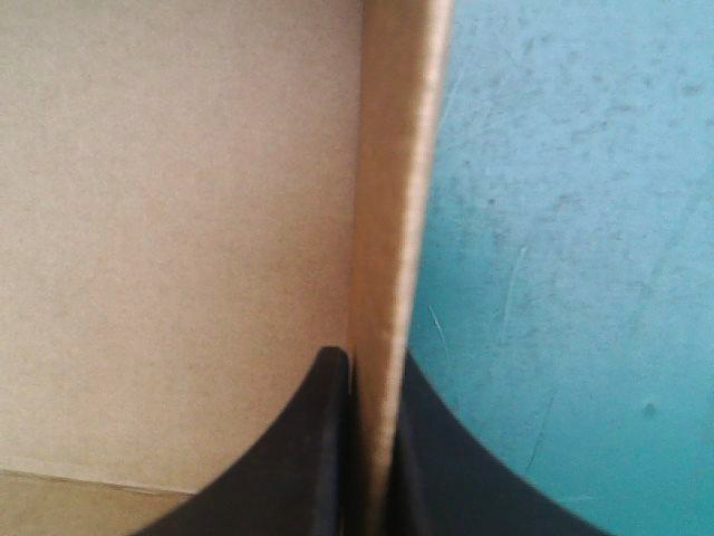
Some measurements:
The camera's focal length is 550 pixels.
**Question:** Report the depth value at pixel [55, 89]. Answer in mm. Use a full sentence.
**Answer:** The distance from the camera to pixel [55, 89] is 175 millimetres.

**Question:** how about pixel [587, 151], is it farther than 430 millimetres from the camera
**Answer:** no

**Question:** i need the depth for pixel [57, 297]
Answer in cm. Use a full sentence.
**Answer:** Measured from the camera, pixel [57, 297] is 18.5 centimetres away.

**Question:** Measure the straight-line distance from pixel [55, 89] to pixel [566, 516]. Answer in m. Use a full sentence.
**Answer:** Pixel [566, 516] lies at a distance from pixel [55, 89] of about 0.182 metres.

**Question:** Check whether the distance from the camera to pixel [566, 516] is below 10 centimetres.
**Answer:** yes

